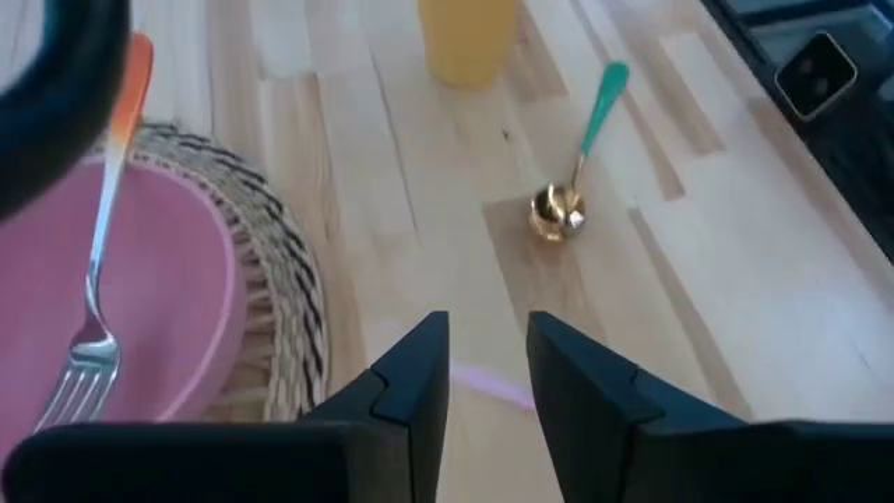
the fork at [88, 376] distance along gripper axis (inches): 3.2
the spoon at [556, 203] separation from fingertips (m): 0.187
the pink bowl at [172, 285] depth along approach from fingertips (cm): 13.3
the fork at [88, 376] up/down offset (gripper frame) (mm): down by 69
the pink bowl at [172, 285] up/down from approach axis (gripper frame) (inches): down by 1.8
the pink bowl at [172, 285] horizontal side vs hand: left
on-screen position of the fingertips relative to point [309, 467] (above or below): above
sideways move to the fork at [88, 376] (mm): left by 180
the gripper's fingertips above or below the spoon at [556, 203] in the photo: below
